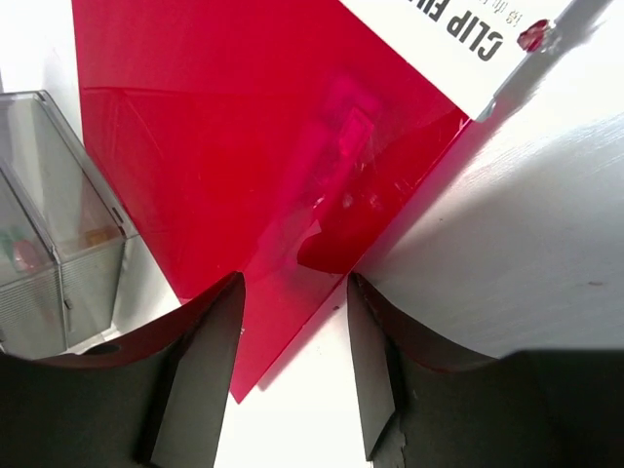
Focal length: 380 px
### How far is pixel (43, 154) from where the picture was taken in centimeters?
about 30.6 cm

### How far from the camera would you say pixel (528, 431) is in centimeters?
about 3.4 cm

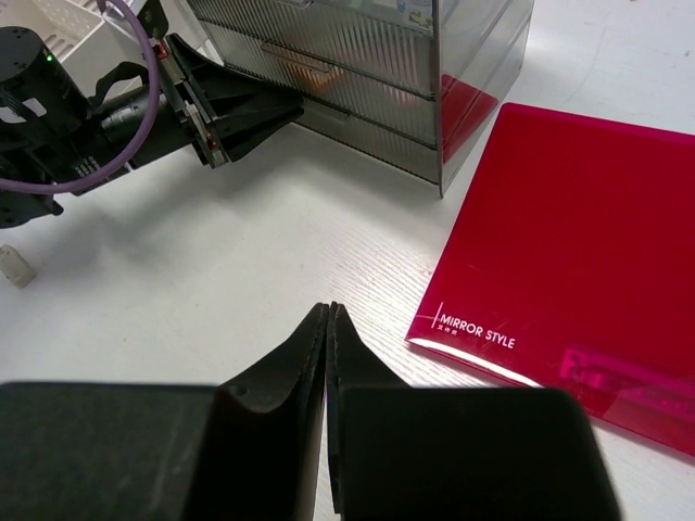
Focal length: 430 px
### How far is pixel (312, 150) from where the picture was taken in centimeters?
about 41.7 cm

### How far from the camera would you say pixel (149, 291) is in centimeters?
about 39.2 cm

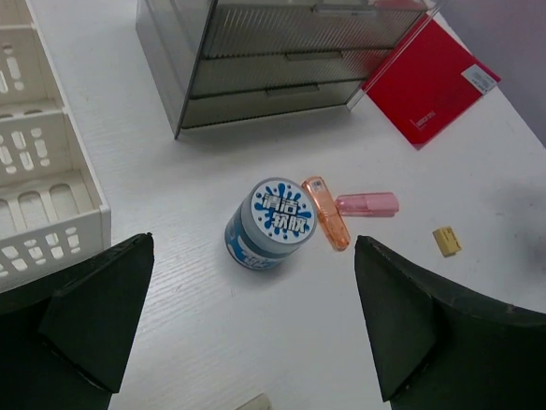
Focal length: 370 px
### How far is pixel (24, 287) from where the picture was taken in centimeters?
about 9.0 cm

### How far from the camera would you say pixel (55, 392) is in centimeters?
about 8.3 cm

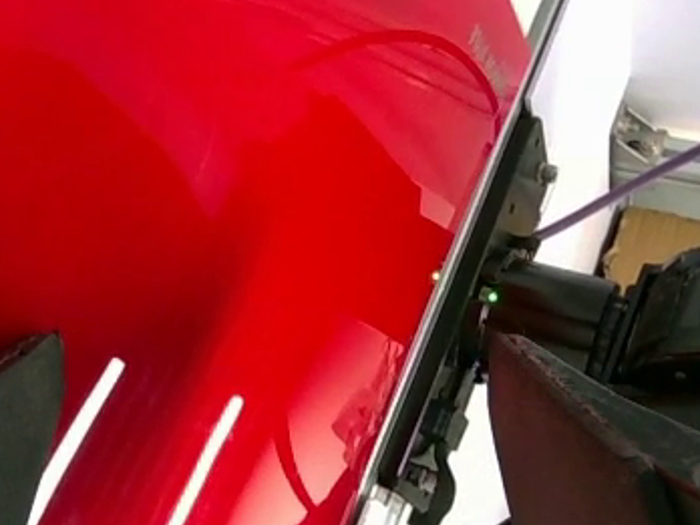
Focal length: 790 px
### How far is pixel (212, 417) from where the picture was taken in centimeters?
about 20.8 cm

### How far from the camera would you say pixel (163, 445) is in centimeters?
about 19.2 cm

